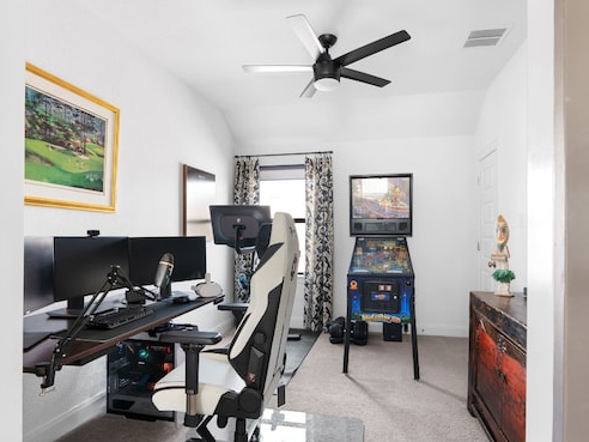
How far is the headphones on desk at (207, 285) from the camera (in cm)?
257.3
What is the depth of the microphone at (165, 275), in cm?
190.5
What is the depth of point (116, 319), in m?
1.889
